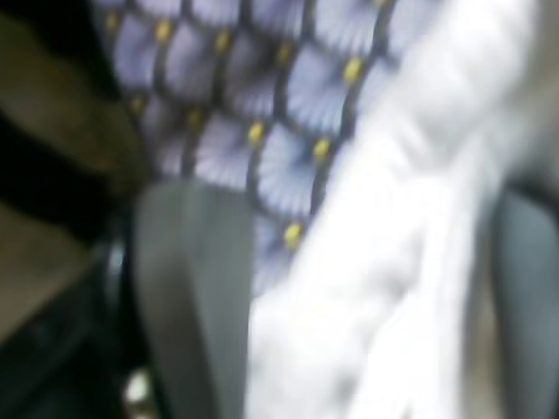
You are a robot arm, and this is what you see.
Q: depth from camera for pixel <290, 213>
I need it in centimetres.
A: 22.9
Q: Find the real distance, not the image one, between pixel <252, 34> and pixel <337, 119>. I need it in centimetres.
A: 4.8
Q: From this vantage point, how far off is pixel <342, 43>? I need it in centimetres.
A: 23.4
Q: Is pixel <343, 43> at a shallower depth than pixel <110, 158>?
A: Yes.
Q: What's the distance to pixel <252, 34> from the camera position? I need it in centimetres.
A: 25.2
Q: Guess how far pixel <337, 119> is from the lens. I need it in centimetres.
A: 22.9
